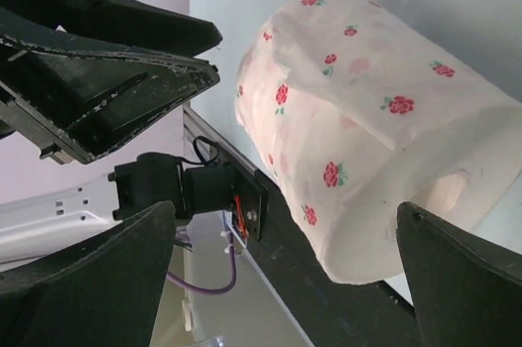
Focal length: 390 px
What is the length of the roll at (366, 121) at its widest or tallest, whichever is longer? 15.1 centimeters.
